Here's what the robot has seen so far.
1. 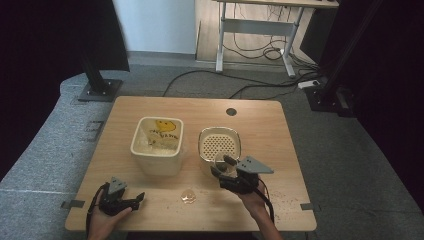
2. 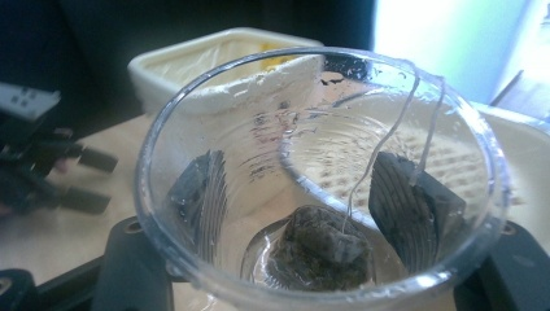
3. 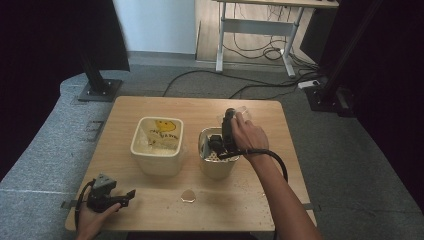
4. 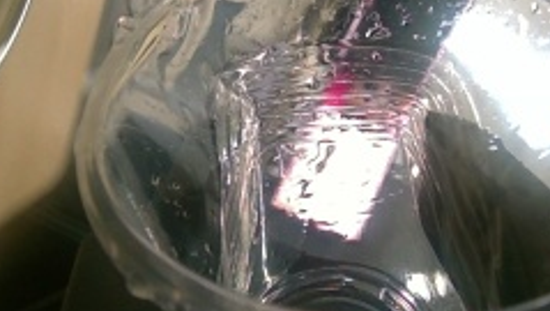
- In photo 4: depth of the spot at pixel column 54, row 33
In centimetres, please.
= 39.1
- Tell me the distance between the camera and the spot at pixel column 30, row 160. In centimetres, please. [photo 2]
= 30.2
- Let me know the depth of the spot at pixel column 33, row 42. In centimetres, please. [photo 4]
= 37.1
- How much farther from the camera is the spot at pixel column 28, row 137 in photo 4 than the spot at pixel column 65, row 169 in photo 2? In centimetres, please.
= 8.8
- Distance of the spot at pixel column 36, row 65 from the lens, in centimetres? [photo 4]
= 38.6
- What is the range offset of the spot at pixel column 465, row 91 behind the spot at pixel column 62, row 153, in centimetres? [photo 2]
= 133.4
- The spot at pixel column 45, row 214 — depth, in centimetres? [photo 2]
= 33.6
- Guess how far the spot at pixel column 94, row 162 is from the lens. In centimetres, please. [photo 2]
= 36.0
